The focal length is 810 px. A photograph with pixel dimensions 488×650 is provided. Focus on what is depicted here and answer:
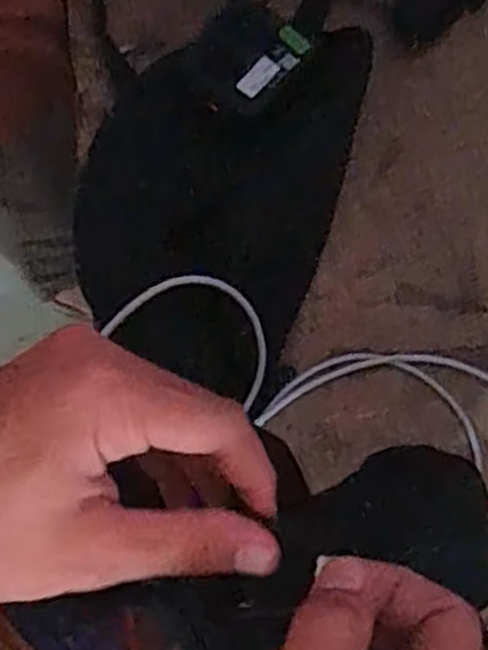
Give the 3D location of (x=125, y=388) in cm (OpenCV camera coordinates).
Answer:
(-3.7, 2.0, 25.9)

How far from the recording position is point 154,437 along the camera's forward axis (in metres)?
0.260

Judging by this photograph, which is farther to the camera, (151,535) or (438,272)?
(438,272)

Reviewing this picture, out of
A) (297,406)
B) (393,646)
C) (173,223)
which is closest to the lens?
(393,646)

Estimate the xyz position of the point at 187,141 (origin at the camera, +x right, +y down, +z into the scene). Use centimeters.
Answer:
(-3.9, -12.8, 56.4)

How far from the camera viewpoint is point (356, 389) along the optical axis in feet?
1.674

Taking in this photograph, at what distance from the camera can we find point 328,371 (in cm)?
51.4

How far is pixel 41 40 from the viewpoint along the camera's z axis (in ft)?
2.034

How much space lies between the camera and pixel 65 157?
71.7 cm

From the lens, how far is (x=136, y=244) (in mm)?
591

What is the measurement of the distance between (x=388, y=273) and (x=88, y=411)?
323mm

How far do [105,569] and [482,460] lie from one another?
305 millimetres

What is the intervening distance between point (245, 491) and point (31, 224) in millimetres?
562

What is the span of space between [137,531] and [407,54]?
45.7cm

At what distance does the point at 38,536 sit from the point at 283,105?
15.26 inches

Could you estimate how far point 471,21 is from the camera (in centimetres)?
60.1

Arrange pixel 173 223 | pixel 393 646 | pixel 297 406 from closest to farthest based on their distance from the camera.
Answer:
pixel 393 646
pixel 297 406
pixel 173 223

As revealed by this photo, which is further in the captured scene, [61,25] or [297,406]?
[61,25]

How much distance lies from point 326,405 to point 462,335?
101 mm

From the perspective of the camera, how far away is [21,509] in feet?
0.804

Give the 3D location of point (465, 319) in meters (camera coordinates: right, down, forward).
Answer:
(0.146, -0.004, 0.522)

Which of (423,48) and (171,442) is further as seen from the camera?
(423,48)

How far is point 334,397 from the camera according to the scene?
50.8 cm
